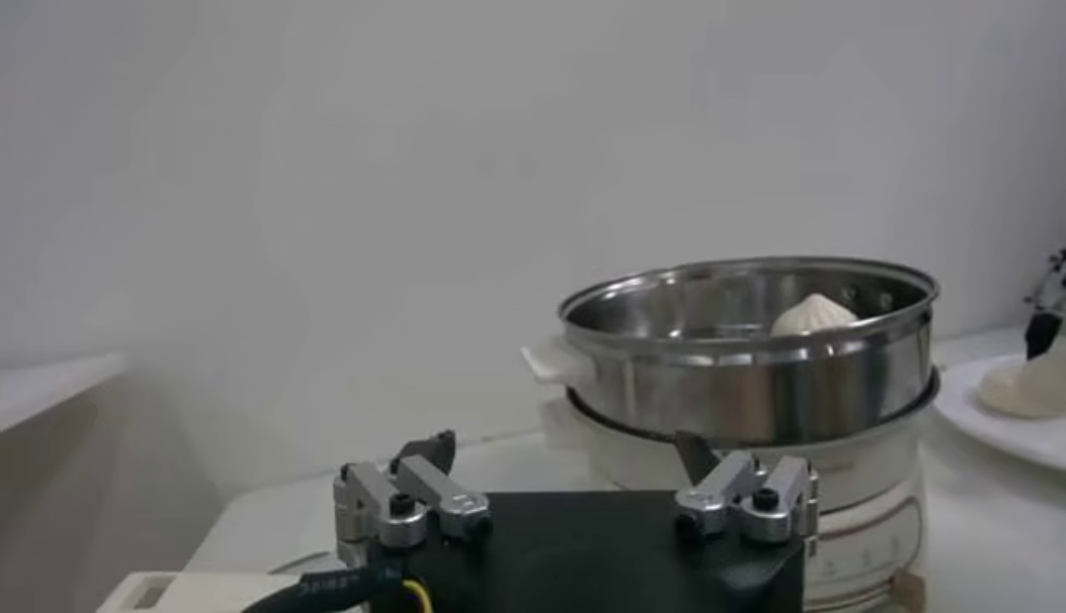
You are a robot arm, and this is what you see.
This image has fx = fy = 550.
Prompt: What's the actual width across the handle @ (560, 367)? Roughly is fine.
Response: roughly 4 cm

